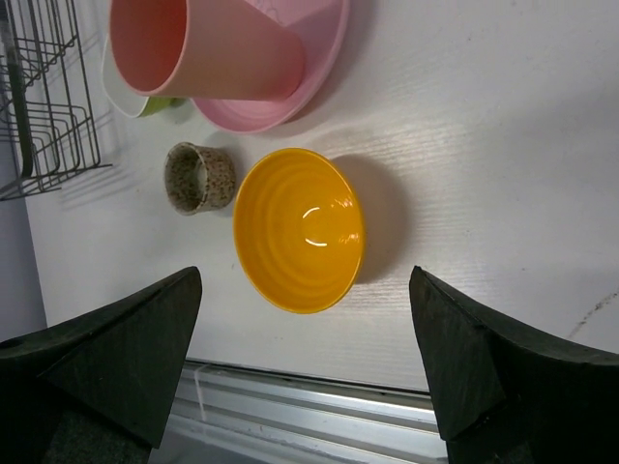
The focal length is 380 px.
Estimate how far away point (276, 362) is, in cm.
38.4
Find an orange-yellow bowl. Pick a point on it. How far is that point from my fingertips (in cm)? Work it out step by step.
Where the fingertips would meet: at (303, 277), depth ~ 14.9 cm
Orange-yellow bowl: at (300, 231), depth ~ 33.2 cm
Forward = object depth - fingertip depth = 33.2 - 14.9 = 18.3 cm
Right of the fingertips ~ -0.9 cm
Down from the fingertips ~ -1.7 cm
Straight-line distance = sqrt(forward**2 + right**2 + down**2) = sqrt(18.3**2 + (-0.9)**2 + (-1.7)**2) = 18.4 cm
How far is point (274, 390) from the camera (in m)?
0.389
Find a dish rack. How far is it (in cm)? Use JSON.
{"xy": [45, 106], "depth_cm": 61.6}
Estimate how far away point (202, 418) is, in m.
0.465
